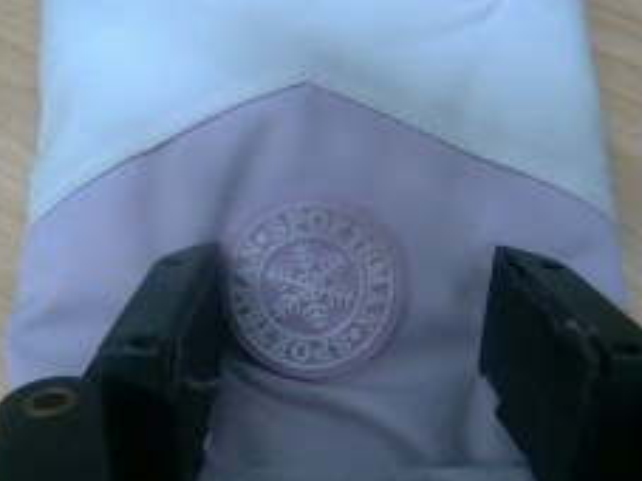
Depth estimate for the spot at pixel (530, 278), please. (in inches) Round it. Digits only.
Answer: 4
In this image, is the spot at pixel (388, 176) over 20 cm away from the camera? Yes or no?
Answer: no
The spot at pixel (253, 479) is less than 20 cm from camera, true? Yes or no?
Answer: yes
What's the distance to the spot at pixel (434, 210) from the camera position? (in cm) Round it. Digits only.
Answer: 11
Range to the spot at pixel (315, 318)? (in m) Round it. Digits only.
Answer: 0.10
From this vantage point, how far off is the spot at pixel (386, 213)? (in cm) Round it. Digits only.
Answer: 11
